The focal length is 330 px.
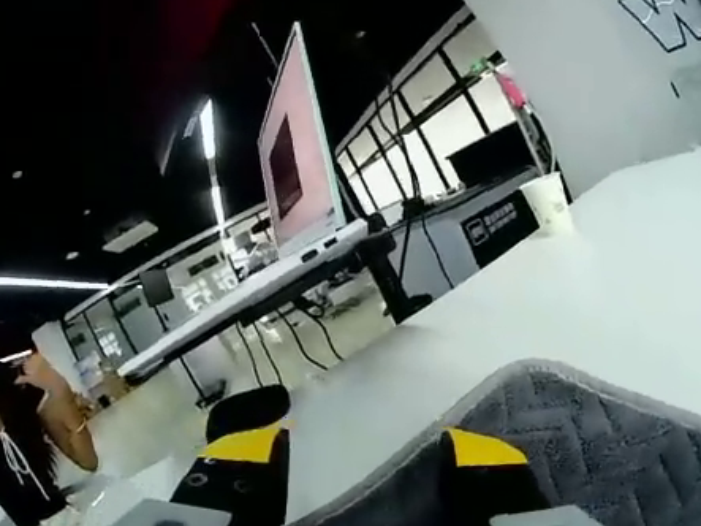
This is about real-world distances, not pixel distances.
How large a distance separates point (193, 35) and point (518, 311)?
51.7 centimetres

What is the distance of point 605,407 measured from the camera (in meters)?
0.10

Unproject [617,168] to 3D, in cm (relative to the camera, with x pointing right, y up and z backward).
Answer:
(175.9, 65.5, -162.0)

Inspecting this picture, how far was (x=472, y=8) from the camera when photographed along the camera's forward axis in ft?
6.29

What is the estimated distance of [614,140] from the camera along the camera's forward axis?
1561 millimetres

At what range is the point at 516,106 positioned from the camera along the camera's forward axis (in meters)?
2.02

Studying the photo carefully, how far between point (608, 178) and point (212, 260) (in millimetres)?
6149

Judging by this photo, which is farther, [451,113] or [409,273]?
[451,113]

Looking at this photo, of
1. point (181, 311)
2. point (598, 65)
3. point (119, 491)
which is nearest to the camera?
point (119, 491)

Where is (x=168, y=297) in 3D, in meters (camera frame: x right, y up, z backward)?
(-1.884, -0.331, -3.077)

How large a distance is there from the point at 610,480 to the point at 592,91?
2.40 metres

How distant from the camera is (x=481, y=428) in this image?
131 mm

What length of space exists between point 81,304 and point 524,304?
277.92 inches

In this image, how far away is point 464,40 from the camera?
2.83 m

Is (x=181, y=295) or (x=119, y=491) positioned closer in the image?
(x=119, y=491)

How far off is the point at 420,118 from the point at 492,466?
446.7 centimetres

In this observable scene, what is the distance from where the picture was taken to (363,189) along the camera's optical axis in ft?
18.94

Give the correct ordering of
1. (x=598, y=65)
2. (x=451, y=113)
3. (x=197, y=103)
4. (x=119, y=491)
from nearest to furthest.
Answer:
(x=119, y=491), (x=197, y=103), (x=598, y=65), (x=451, y=113)

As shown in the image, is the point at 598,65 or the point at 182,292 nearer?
the point at 598,65

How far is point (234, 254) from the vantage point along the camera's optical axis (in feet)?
19.75

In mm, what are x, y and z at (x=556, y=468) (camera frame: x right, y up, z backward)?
(84, -82, -98)

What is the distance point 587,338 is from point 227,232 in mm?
6372

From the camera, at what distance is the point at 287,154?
17.06 inches
